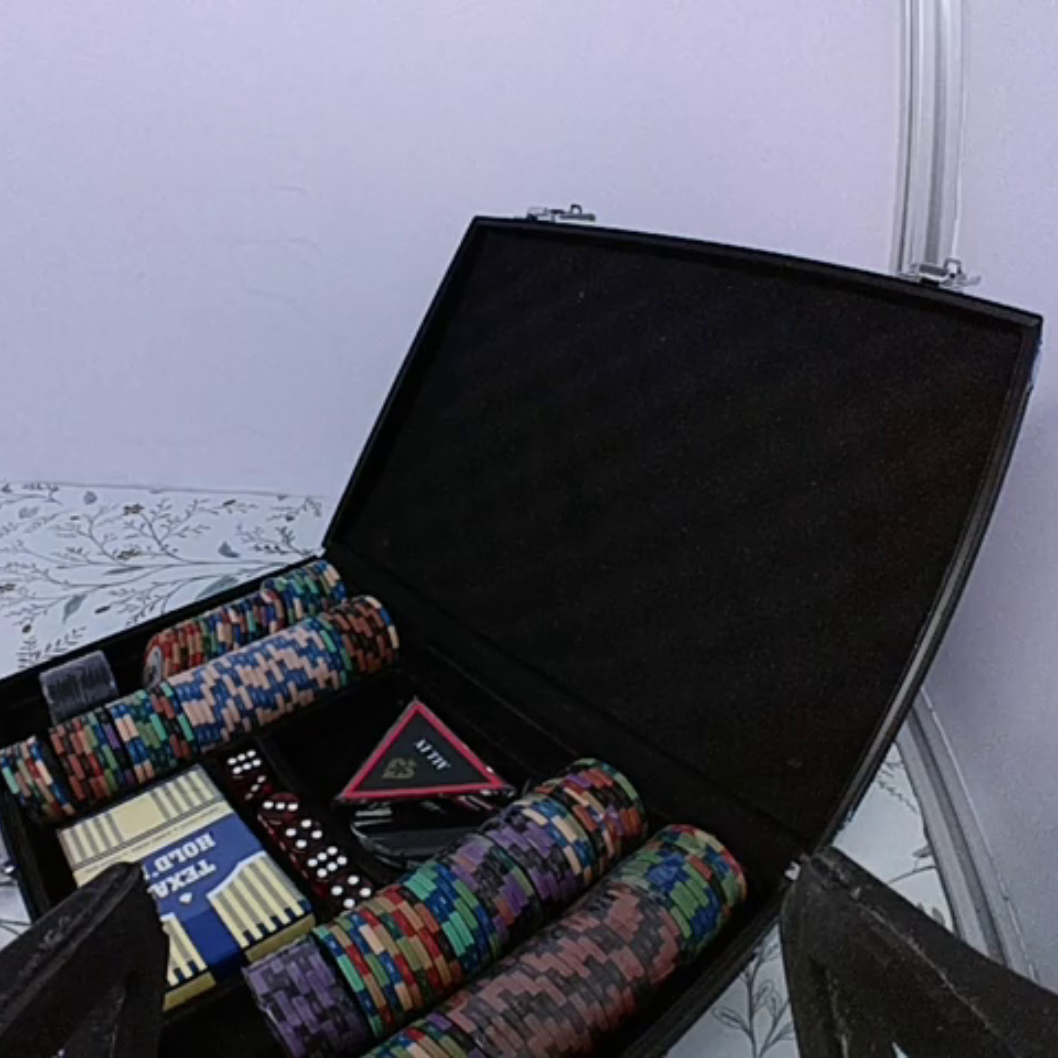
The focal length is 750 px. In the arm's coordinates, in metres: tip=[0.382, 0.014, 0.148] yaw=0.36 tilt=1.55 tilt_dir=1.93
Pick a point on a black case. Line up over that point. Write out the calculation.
Black case: at (664, 512)
Going straight down, the gripper lands: below the picture
Offset right in the picture ≈ 0.075 m
Offset up in the picture ≈ 0.196 m
Picture right, in the arm's axes = (cos(yaw), sin(yaw)) = (cos(0.36), sin(0.36)) = (0.936, 0.352)
Picture up, in the arm's axes = (-sin(yaw), cos(yaw)) = (-0.352, 0.936)
Move = offset right × picture right + offset up × picture up = 0.075 × (0.936, 0.352) + 0.196 × (-0.352, 0.936) = (0.001, 0.210) m
New position = tip + move = (0.382, 0.014) + (0.001, 0.210) = (0.383, 0.224) m
Length of the move = √(0.001² + 0.210²) = 0.210 m
Already lined up (within 0.02 m)? 0.210 ≥ 0.02, so no
